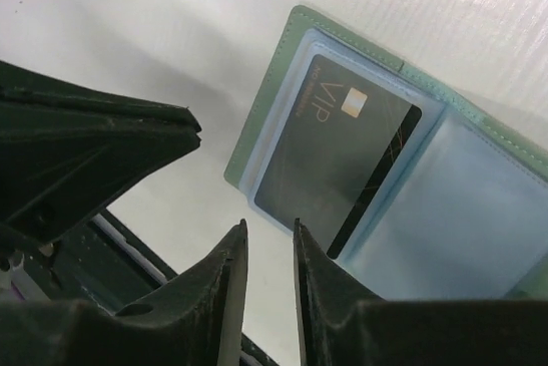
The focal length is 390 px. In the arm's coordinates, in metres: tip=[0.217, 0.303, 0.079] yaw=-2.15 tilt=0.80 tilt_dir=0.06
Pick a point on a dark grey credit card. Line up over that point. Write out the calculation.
Dark grey credit card: at (347, 129)
Spot straight below the gripper: (326, 200)
Gap right in the picture ≈ 0.010 m
Gap up in the picture ≈ 0.034 m
Picture right, in the arm's axes = (cos(yaw), sin(yaw)) = (cos(-2.15), sin(-2.15)) = (-0.547, -0.837)
Picture up, in the arm's axes = (-sin(yaw), cos(yaw)) = (0.837, -0.547)
Move = gap right × picture right + gap up × picture up = 0.010 × (-0.547, -0.837) + 0.034 × (0.837, -0.547) = (0.023, -0.027) m
New position = tip + move = (0.217, 0.303) + (0.023, -0.027) = (0.240, 0.276) m
Distance to move = √(0.023² + (-0.027)²) = 0.035 m
Lined up to begin with (within 0.02 m)? 0.035 ≥ 0.02, so no
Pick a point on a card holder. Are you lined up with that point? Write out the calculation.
Card holder: at (474, 215)
Spot straight below the gripper: (326, 200)
Gap right in the picture ≈ 0.067 m
Gap up in the picture ≈ 0.008 m (measured in the arm's xy plane; from this camera angle, the point appears below the landing spot)
Picture right, in the arm's axes = (cos(yaw), sin(yaw)) = (cos(-2.15), sin(-2.15)) = (-0.547, -0.837)
Picture up, in the arm's axes = (-sin(yaw), cos(yaw)) = (0.837, -0.547)
Move = gap right × picture right + gap up × picture up = 0.067 × (-0.547, -0.837) + 0.008 × (0.837, -0.547) = (-0.030, -0.060) m
New position = tip + move = (0.217, 0.303) + (-0.030, -0.060) = (0.187, 0.243) m
Distance to move = √((-0.030)² + (-0.060)²) = 0.067 m
Lined up (within 0.02 m)? 0.067 ≥ 0.02, so no
